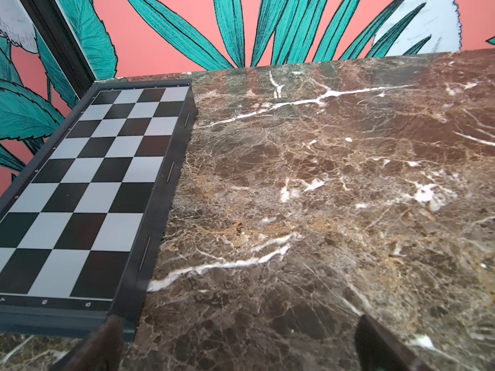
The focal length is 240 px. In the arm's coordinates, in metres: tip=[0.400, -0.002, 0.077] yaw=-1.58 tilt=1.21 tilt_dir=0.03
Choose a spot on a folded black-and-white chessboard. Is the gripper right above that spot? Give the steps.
Folded black-and-white chessboard: pixel (69, 207)
Where the gripper would land: (246, 358)
Gap right in the image ≈ -0.128 m
Gap up in the image ≈ 0.086 m
Image right, in the arm's axes = (cos(yaw), sin(yaw)) = (cos(-1.58), sin(-1.58)) = (-0.009, -1.000)
Image up, in the arm's axes = (-sin(yaw), cos(yaw)) = (1.000, -0.009)
Move = gap right * image right + gap up * image up = -0.128 * (-0.009, -1.000) + 0.086 * (1.000, -0.009) = (0.087, 0.127) m
New position = tip + move = (0.400, -0.002) + (0.087, 0.127) = (0.487, 0.125) m
Length of the move = sqrt(0.087^2 + 0.127^2) = 0.154 m
Lined up (within 0.02 m)? 0.154 >= 0.02, so no
